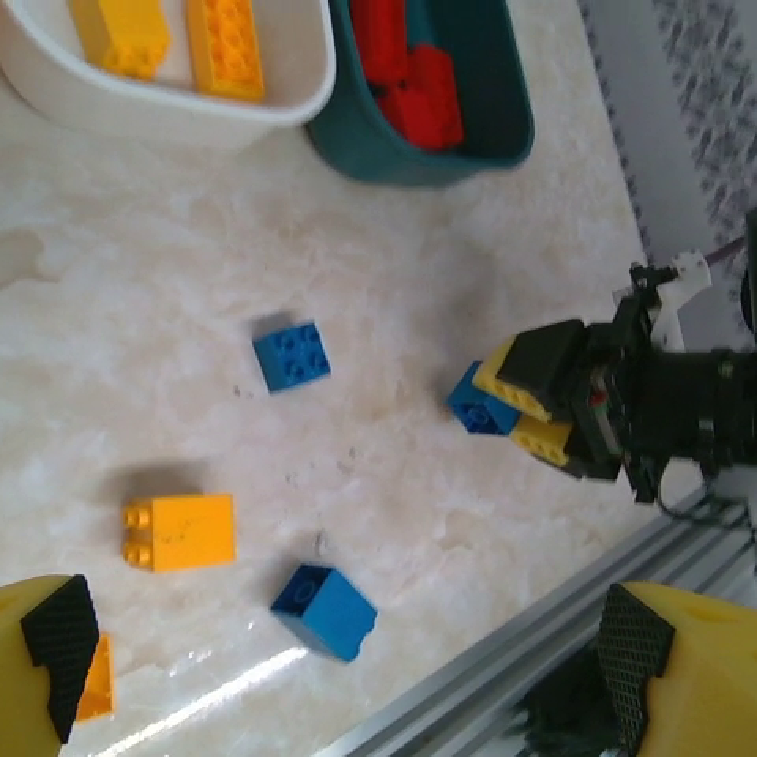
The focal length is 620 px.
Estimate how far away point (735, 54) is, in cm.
60.8
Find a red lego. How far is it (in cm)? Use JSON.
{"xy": [432, 70], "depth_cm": 43.4}
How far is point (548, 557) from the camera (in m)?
0.464
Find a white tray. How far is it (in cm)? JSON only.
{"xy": [35, 46], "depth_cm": 24.1}
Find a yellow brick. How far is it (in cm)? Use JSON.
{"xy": [235, 71], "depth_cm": 34.0}
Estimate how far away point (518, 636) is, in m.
0.434
